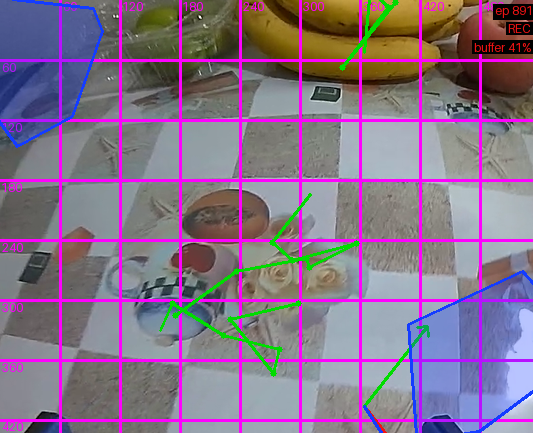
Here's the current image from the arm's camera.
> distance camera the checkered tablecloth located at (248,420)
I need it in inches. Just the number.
6.7
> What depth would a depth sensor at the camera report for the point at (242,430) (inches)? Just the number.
6.6
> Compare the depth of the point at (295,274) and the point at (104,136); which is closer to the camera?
point at (295,274)
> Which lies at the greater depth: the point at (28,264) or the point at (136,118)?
point at (136,118)
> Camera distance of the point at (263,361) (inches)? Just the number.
7.4
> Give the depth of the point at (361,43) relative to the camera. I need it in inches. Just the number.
11.7
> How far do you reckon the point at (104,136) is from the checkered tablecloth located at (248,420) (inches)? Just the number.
9.9
